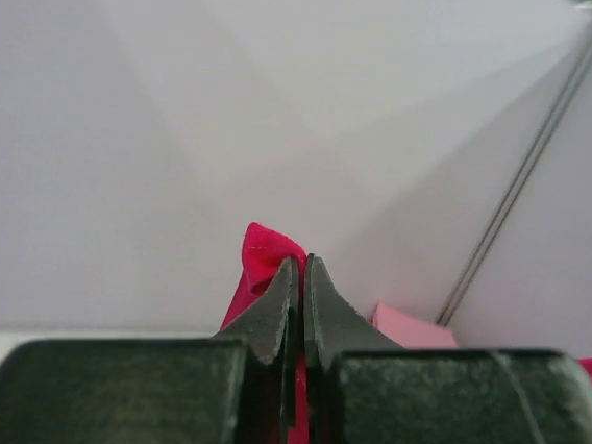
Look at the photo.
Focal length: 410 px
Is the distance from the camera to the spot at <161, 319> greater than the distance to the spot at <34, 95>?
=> Yes.
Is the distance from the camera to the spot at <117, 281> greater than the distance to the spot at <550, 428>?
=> Yes.
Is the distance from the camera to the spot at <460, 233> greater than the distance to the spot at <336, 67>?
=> Yes.
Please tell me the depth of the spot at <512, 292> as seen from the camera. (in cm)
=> 103.2
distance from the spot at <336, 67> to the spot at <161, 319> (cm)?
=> 65.8
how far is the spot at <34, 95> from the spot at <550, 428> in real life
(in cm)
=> 77.6
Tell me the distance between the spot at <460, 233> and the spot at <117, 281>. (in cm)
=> 84.5
